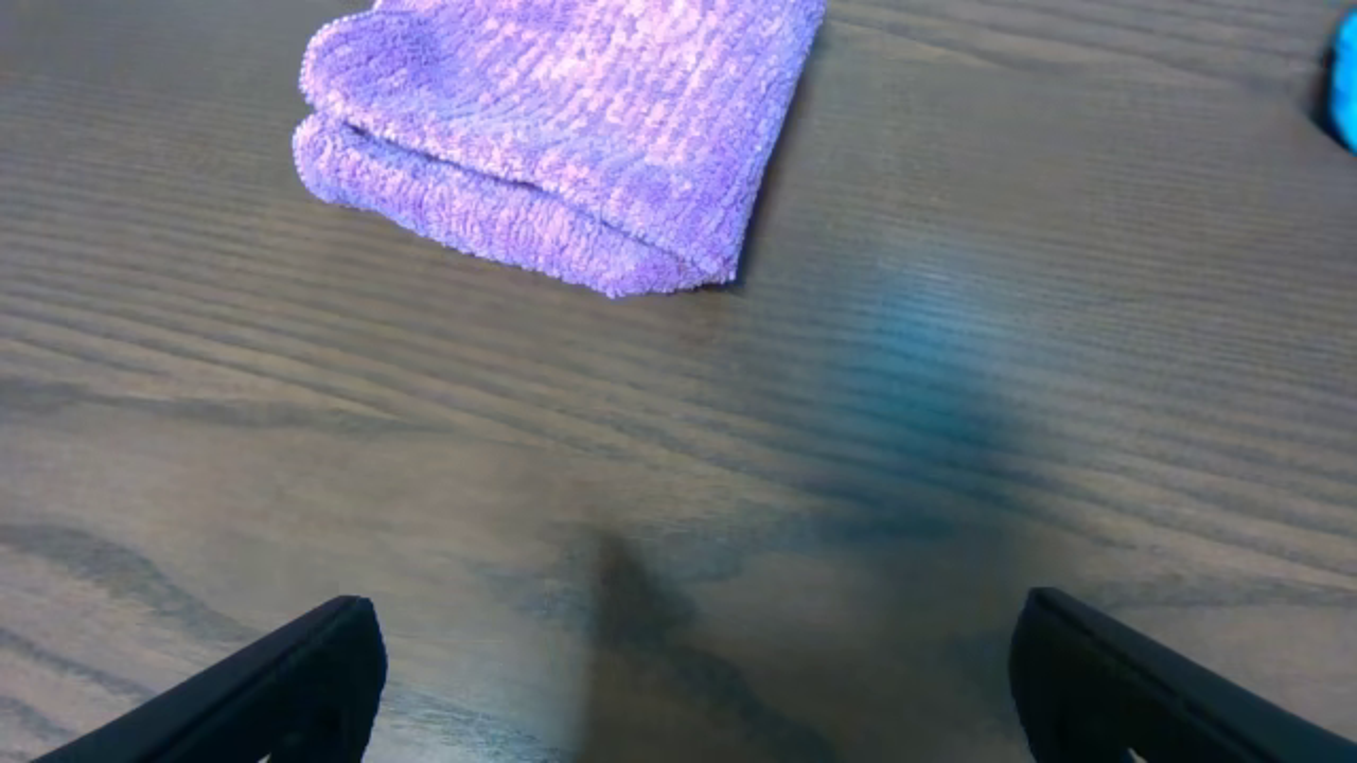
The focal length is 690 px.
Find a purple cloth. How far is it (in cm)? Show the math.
Location: (548, 128)
Opposite edges: (295, 148), (770, 148)
Size in pixels = 770 - 295 = 475 px
True size ≈ 15.1 cm
Depth = focal length × true size / size in pixels = 690 × 15.1 / 475 = 21.9 cm
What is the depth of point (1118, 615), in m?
0.167
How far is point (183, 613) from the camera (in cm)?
17.8
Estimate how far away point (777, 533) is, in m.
0.180
